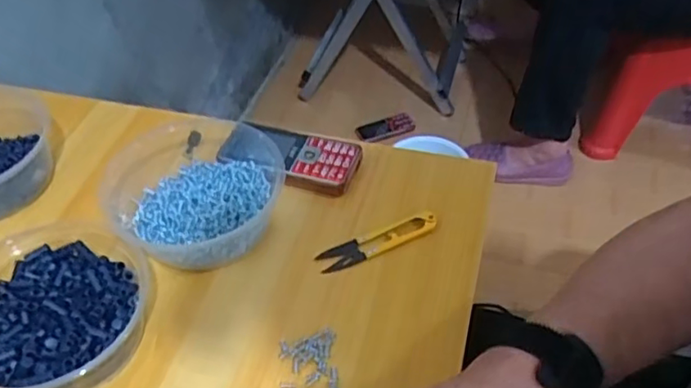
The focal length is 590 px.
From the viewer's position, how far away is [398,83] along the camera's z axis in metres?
1.509

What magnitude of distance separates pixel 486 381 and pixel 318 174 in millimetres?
303

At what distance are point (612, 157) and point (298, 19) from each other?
0.921m

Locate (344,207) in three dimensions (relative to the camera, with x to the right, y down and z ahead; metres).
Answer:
(0.000, 0.013, 0.528)

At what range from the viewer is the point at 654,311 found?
0.313 m

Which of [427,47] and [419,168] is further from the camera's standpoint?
[427,47]

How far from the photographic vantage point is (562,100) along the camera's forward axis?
121.3cm

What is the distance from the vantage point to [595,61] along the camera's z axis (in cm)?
112.5

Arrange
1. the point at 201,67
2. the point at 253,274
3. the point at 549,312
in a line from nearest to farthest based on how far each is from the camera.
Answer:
the point at 549,312, the point at 253,274, the point at 201,67

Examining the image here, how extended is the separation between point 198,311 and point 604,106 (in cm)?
104.5

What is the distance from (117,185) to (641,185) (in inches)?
44.76

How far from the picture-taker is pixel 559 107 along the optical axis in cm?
122.1

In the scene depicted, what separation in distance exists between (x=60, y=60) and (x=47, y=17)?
0.182 feet

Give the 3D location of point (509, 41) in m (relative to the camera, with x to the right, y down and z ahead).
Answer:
(0.413, -0.382, 1.505)

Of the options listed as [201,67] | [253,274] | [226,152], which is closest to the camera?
[253,274]

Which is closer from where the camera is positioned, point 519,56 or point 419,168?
point 419,168

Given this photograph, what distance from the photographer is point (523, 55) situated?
1532mm

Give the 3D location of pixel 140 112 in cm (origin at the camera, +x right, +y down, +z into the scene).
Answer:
(-21.5, -8.4, 64.0)

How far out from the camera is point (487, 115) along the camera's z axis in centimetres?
158.6

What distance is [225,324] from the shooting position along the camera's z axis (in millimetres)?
448

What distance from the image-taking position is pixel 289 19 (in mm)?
1682

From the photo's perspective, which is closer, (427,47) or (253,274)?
(253,274)

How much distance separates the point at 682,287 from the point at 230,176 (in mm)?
372
